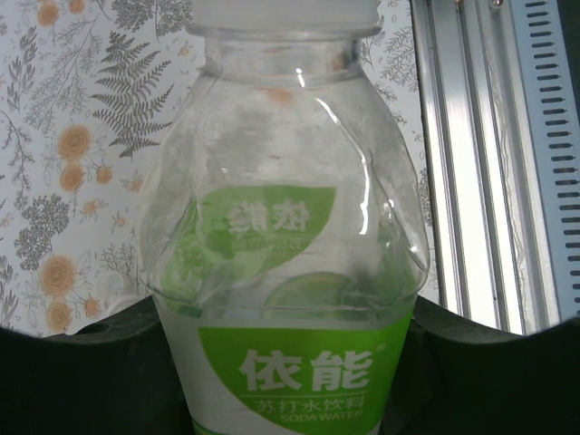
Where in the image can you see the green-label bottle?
(285, 272)

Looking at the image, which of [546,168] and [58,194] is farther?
[58,194]

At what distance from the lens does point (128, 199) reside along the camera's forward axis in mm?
371

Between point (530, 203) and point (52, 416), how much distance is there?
0.36 meters

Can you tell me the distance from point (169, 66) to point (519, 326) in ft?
1.40

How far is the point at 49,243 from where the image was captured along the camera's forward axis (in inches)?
14.87

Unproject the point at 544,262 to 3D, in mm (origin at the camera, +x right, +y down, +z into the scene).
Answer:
(220, 38, 300)

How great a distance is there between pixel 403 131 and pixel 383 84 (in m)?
0.05

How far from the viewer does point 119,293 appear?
35.5 centimetres

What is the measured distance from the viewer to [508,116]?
324 mm

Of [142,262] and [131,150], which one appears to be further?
[131,150]

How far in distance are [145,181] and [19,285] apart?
17.6cm

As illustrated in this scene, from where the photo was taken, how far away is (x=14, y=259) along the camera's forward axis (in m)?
0.38

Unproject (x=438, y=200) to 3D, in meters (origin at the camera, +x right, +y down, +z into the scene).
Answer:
(0.138, -0.016, 0.322)

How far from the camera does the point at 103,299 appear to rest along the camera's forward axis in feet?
1.17

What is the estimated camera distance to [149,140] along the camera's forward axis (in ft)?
1.24

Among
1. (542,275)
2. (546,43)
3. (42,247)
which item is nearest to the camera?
(542,275)

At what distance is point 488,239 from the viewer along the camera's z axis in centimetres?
31.0
